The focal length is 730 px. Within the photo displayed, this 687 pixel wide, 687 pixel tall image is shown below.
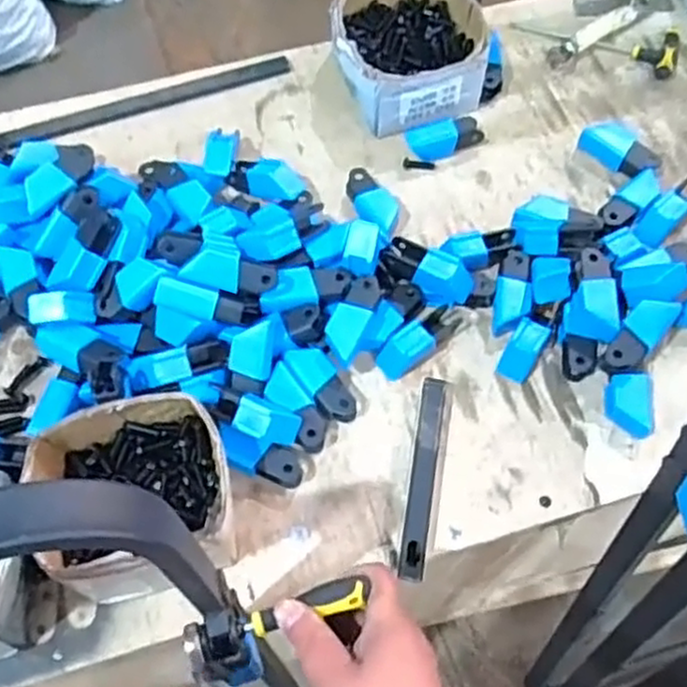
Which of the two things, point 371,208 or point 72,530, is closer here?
point 72,530

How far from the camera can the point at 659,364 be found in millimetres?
735

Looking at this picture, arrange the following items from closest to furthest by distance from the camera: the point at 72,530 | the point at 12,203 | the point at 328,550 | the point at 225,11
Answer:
1. the point at 72,530
2. the point at 328,550
3. the point at 12,203
4. the point at 225,11

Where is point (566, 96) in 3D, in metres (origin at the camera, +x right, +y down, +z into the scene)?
(0.271, -0.299, 0.894)

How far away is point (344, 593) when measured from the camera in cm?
47.6

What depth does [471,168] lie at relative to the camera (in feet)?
2.74

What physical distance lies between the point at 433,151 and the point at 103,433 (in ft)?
1.52

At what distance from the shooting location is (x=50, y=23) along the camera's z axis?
2.13 m

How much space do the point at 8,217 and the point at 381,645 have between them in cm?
54.4

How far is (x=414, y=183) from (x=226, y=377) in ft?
1.04

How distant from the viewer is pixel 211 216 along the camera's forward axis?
0.71 meters

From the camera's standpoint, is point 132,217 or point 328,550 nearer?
point 328,550

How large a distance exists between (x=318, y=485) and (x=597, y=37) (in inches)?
26.51

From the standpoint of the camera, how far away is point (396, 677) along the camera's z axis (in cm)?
42.2

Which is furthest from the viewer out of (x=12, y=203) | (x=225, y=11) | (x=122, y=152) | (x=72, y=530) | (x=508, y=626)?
(x=225, y=11)

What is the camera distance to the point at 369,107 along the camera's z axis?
0.81 m

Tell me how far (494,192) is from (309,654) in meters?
0.55

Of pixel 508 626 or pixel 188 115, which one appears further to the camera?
pixel 508 626

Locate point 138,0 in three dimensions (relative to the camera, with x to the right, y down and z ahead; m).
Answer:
(-0.627, -1.051, 2.241)

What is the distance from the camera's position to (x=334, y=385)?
0.67 metres

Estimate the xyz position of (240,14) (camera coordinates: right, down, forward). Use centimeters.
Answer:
(-33.1, -105.3, 234.5)

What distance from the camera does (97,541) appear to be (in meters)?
0.34

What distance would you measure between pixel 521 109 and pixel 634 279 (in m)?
0.29
